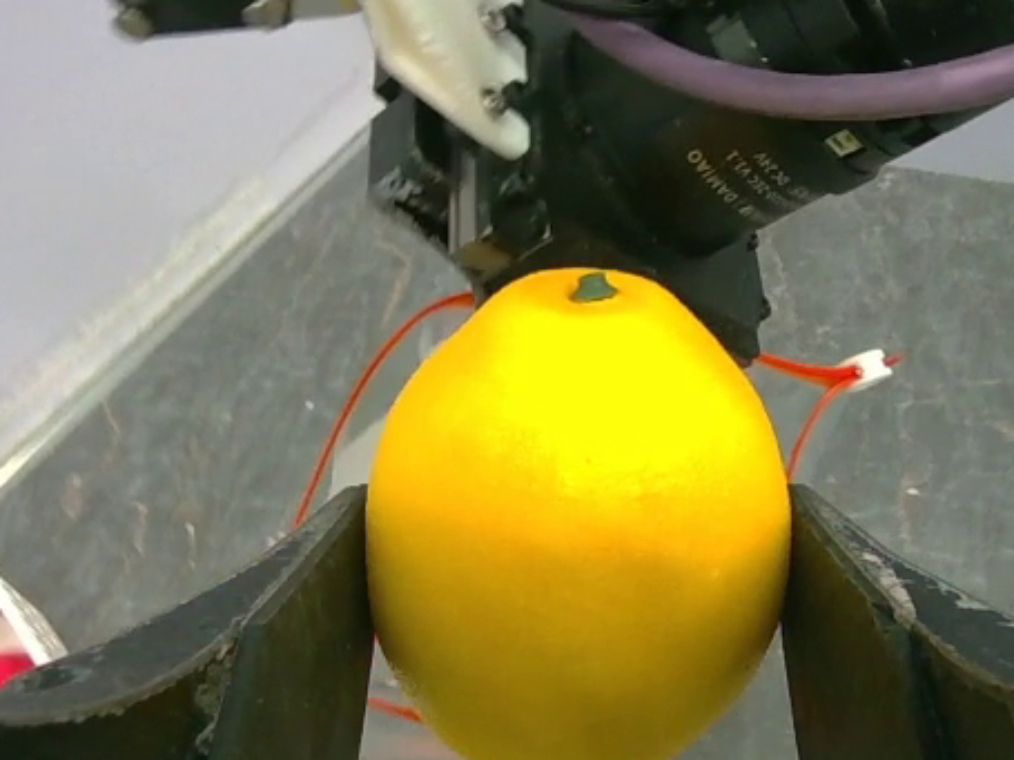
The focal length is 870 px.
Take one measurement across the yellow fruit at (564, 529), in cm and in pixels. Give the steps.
Real size ≈ 5.8 cm
Endpoints: (368, 529), (787, 529)
Size in pixels = 787 - 368 = 419 px
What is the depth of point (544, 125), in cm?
16.4
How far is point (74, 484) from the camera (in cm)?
57.7
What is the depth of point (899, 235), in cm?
63.3
